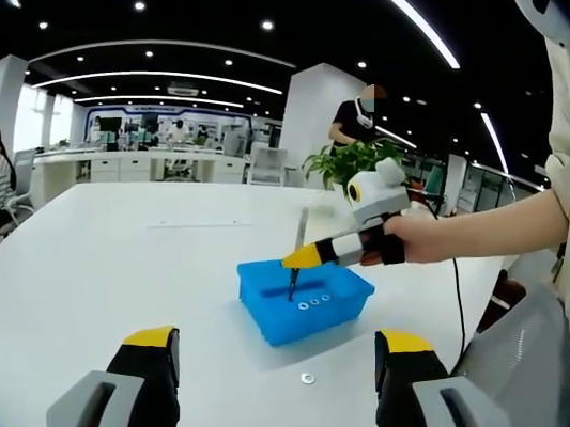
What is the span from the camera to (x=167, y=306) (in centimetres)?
25.5

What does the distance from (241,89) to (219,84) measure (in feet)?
1.76

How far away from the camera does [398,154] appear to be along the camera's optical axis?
0.74 meters

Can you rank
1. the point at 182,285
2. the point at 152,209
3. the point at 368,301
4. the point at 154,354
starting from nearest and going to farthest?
the point at 154,354, the point at 182,285, the point at 368,301, the point at 152,209

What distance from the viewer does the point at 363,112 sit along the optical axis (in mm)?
1584

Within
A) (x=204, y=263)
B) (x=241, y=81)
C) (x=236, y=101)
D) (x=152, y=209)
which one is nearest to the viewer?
(x=204, y=263)

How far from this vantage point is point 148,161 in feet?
7.23

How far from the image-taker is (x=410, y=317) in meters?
0.31

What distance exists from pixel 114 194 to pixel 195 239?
509 mm

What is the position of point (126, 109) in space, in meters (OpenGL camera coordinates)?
(-4.003, 2.728, -4.259)

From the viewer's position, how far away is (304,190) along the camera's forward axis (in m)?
1.32

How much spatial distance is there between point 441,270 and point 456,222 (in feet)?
1.32

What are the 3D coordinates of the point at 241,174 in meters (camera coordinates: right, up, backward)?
(-0.560, 0.503, -2.834)

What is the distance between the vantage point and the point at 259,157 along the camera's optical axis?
10.043 ft

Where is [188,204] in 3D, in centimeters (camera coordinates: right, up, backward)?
(-32.0, 3.2, -70.4)

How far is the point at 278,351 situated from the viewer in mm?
226

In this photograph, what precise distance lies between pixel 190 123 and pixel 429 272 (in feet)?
18.55

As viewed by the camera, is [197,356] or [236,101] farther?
[236,101]

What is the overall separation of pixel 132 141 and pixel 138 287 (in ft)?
18.55

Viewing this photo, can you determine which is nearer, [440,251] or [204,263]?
[440,251]

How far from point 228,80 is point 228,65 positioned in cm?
51.2

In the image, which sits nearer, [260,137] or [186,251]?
[186,251]

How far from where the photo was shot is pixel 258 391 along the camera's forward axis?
0.553 feet
